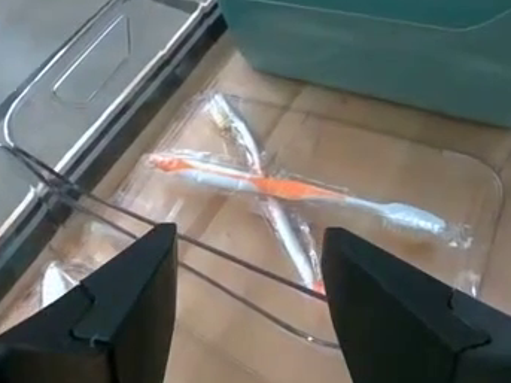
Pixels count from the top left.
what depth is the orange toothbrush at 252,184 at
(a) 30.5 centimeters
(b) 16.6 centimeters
a

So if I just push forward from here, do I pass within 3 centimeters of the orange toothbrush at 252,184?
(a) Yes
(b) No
b

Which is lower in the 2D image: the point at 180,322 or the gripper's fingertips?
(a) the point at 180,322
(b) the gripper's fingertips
a

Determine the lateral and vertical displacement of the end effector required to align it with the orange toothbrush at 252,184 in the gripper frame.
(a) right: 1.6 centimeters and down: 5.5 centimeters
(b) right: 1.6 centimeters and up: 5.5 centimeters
a

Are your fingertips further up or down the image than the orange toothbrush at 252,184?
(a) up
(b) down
b

